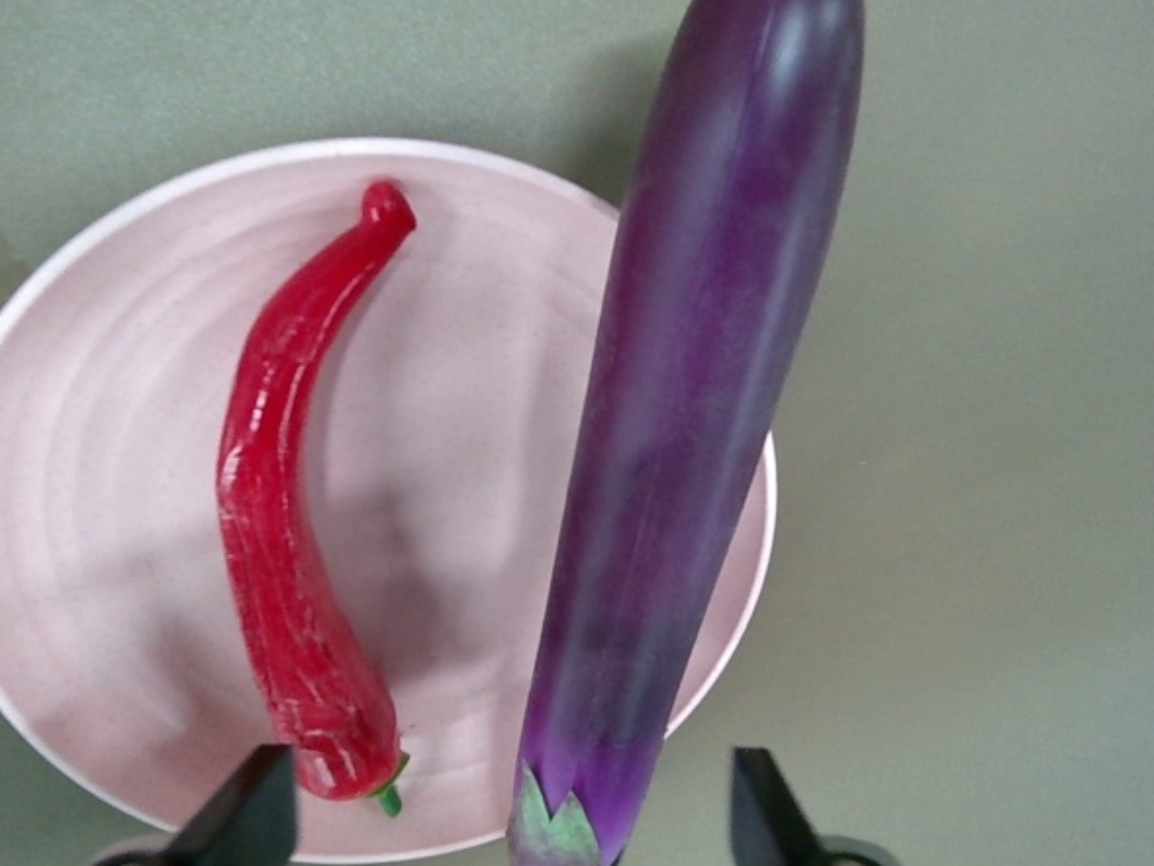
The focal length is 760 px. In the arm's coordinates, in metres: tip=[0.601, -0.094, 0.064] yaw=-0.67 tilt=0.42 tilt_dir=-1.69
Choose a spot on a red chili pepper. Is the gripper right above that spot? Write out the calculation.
Red chili pepper: pixel (330, 704)
Spot straight below the gripper: (476, 599)
Offset right in the picture ≈ -0.042 m
Offset up in the picture ≈ -0.007 m
Picture right, in the arm's axes = (cos(yaw), sin(yaw)) = (cos(-0.67), sin(-0.67)) = (0.784, -0.621)
Picture up, in the arm's axes = (-sin(yaw), cos(yaw)) = (0.621, 0.784)
Move = offset right * picture right + offset up * picture up = -0.042 * (0.784, -0.621) + (-0.007) * (0.621, 0.784) = (-0.037, 0.021) m
New position = tip + move = (0.601, -0.094) + (-0.037, 0.021) = (0.564, -0.073) m
Distance to move = sqrt((-0.037)^2 + 0.021^2) = 0.043 m
Lined up (within 0.02 m)? 0.043 >= 0.02, so no
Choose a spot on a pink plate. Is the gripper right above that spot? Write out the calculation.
Pink plate: pixel (81, 577)
Spot straight below the gripper: (476, 599)
Offset right in the picture ≈ -0.096 m
Offset up in the picture ≈ 0.028 m
Picture right, in the arm's axes = (cos(yaw), sin(yaw)) = (cos(-0.67), sin(-0.67)) = (0.784, -0.621)
Picture up, in the arm's axes = (-sin(yaw), cos(yaw)) = (0.621, 0.784)
Move = offset right * picture right + offset up * picture up = -0.096 * (0.784, -0.621) + 0.028 * (0.621, 0.784) = (-0.058, 0.082) m
New position = tip + move = (0.601, -0.094) + (-0.058, 0.082) = (0.543, -0.012) m
Distance to move = sqrt((-0.058)^2 + 0.082^2) = 0.100 m
Lined up (within 0.02 m)? 0.100 >= 0.02, so no
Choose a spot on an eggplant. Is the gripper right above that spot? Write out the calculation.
Eggplant: pixel (743, 157)
Spot straight below the gripper: (476, 599)
Offset right in the picture ≈ 0.038 m
Offset up in the picture ≈ 0.121 m
Picture right, in the arm's axes = (cos(yaw), sin(yaw)) = (cos(-0.67), sin(-0.67)) = (0.784, -0.621)
Picture up, in the arm's axes = (-sin(yaw), cos(yaw)) = (0.621, 0.784)
Move = offset right * picture right + offset up * picture up = 0.038 * (0.784, -0.621) + 0.121 * (0.621, 0.784) = (0.105, 0.071) m
New position = tip + move = (0.601, -0.094) + (0.105, 0.071) = (0.706, -0.023) m
Distance to move = sqrt(0.105^2 + 0.071^2) = 0.127 m
Lined up (within 0.02 m)? 0.127 >= 0.02, so no
